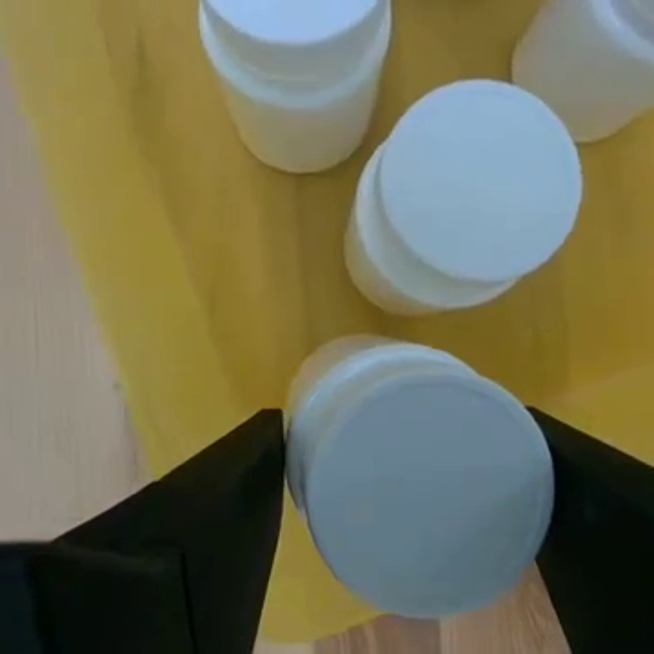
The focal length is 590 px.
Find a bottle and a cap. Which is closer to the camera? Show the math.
Bottle: pixel (605, 51), depth: about 13.0 cm
Cap: pixel (480, 180), depth: about 10.1 cm
Depths: 10.1 < 13.0
Closer: cap
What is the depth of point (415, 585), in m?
0.083
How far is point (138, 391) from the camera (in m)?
0.168
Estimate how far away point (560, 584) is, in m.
0.085
